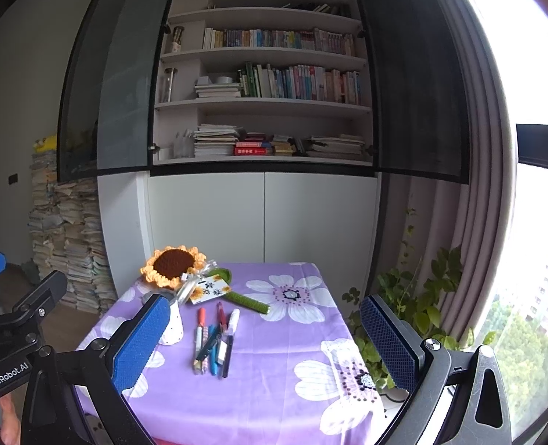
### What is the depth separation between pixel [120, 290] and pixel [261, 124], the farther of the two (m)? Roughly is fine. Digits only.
0.23

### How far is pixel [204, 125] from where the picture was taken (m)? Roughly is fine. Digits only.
0.94

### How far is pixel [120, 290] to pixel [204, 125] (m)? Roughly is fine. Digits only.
0.91

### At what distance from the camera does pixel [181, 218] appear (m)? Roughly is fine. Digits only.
0.93

